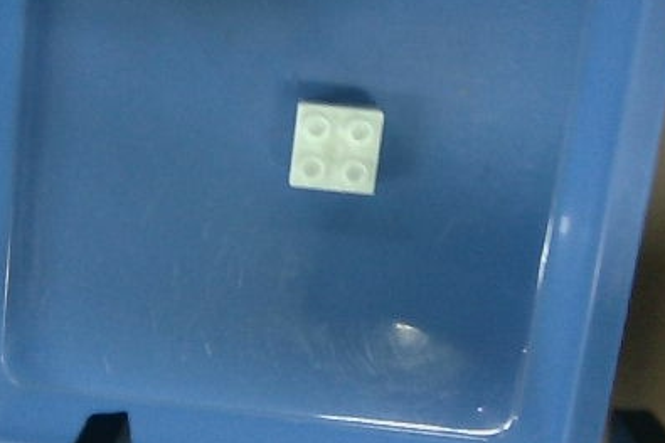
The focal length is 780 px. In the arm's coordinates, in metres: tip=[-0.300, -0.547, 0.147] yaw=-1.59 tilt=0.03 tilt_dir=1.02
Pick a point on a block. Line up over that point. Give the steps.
Block: at (335, 137)
Where the gripper would land: (356, 243)
Offset right in the image ~ -0.007 m
Offset up in the image ~ 0.046 m
Image right, in the arm's axes = (cos(yaw), sin(yaw)) = (cos(-1.59), sin(-1.59)) = (-0.019, -1.000)
Image up, in the arm's axes = (-sin(yaw), cos(yaw)) = (1.000, -0.019)
Move = offset right * image right + offset up * image up = -0.007 * (-0.019, -1.000) + 0.046 * (1.000, -0.019) = (0.046, 0.006) m
Goal = tip + move = (-0.300, -0.547) + (0.046, 0.006) = (-0.254, -0.541) m
Length of the move = sqrt(0.046**2 + 0.006**2) = 0.046 m
Lined up already (within 0.02 m)? 0.046 >= 0.02, so no
